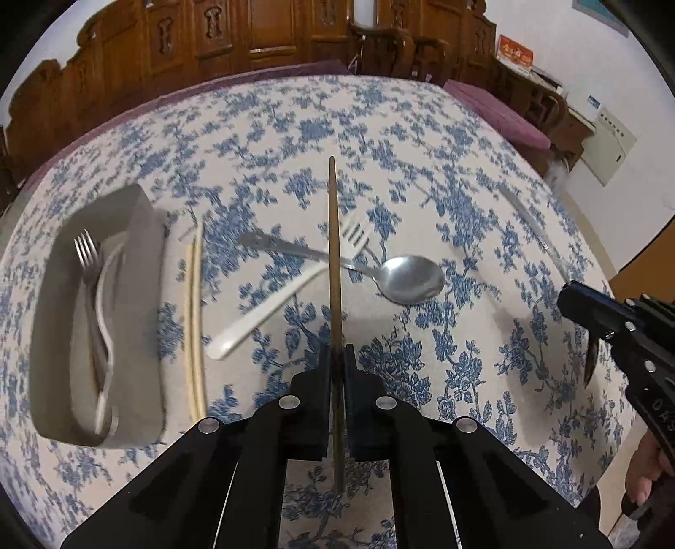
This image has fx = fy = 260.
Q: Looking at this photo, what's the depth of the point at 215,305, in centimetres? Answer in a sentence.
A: The estimated depth of the point at 215,305 from the camera is 17.6 centimetres.
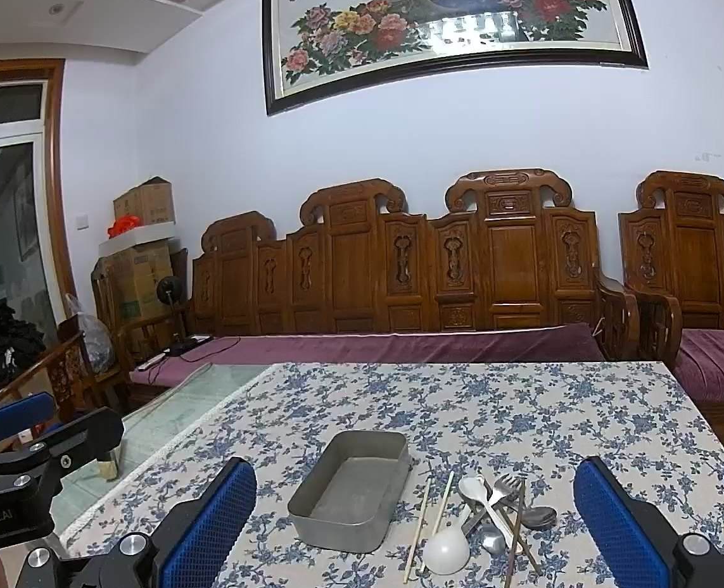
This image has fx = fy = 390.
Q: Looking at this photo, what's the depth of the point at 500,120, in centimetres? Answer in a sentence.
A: The estimated depth of the point at 500,120 from the camera is 147.1 centimetres.
